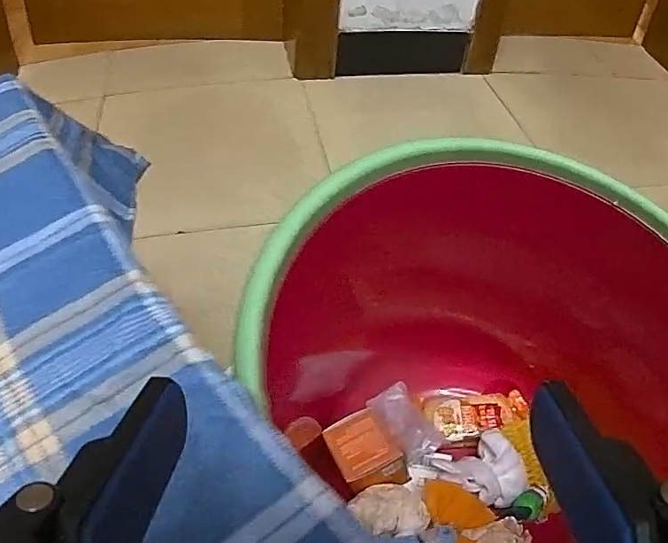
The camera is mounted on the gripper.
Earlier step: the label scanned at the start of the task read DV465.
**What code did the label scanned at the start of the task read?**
The label read DV465.

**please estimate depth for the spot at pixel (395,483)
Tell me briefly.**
Looks like 0.376m.

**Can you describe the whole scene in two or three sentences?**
A large round bin with a red inside and a light green rim stands on a beige tiled floor, with crumpled wrappers, a small orange box and other litter at the bottom. A blue plaid cloth covers a surface on the left, and two dark gripper fingers reach in from the lower edge. Brown wooden panels and a patch of white wall are at the back.

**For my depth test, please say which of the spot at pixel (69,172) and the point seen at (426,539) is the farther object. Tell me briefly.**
Probably the point seen at (426,539).

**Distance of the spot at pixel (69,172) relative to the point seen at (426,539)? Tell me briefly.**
Just about 0.306m.

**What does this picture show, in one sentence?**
It shows a gripper's view of a red bin with a green rim holding some litter, next to a surface draped in blue plaid cloth.

